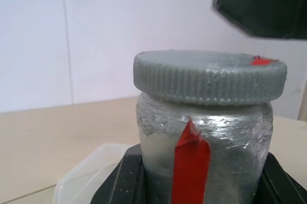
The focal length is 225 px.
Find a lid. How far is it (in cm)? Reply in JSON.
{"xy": [209, 75], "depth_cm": 5.5}
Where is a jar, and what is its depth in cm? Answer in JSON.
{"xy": [201, 169], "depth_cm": 6.1}
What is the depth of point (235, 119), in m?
0.06
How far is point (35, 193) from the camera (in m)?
0.23
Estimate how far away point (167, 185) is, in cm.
6.7
